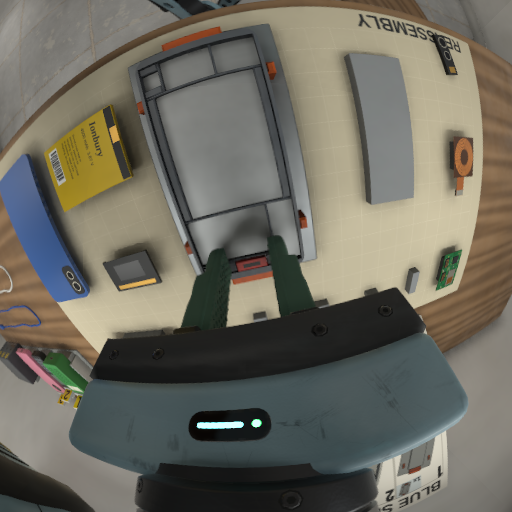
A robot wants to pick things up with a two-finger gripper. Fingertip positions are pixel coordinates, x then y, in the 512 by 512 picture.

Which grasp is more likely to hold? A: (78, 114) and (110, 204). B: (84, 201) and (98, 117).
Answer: A

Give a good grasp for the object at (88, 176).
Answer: [[77, 117], [105, 204]]

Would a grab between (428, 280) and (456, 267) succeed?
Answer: Yes

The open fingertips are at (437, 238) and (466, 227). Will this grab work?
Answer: No

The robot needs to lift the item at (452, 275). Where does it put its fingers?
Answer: [[423, 281], [463, 256]]

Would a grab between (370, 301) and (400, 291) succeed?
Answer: No

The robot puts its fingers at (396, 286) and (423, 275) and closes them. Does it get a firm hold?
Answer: Yes

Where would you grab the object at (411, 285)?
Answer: [[399, 282], [420, 275]]

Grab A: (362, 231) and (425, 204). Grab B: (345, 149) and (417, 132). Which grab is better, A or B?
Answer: B

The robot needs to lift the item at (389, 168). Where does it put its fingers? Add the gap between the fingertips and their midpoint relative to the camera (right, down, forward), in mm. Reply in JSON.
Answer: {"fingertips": [[346, 130], [415, 128]], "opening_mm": 69, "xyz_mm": [100, -99, 131]}

